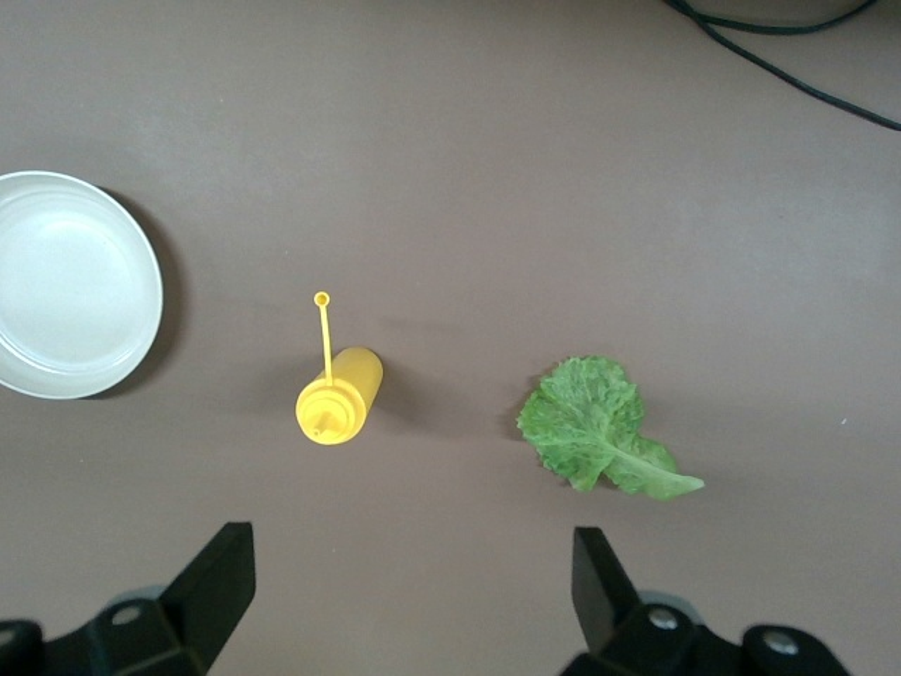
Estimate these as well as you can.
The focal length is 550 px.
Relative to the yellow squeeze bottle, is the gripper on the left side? no
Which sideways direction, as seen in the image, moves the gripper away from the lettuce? left
